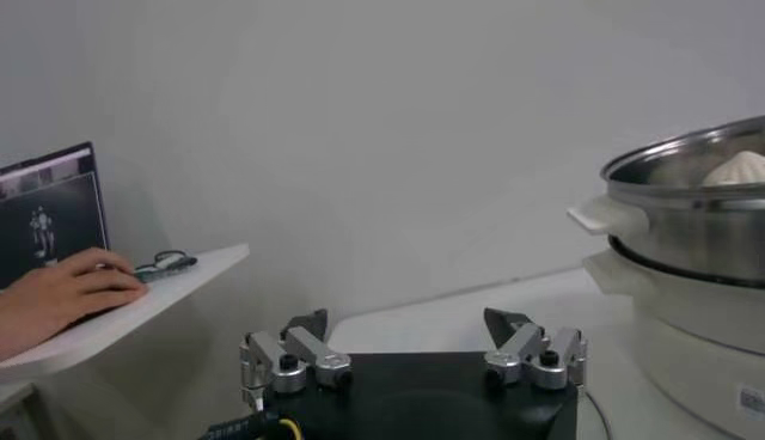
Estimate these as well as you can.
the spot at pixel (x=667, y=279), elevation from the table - 0.14 m
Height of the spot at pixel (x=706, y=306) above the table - 0.12 m
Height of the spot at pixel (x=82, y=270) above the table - 0.27 m
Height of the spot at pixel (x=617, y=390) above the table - 0.00 m
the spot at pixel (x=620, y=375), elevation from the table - 0.00 m
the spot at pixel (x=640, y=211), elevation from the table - 0.19 m
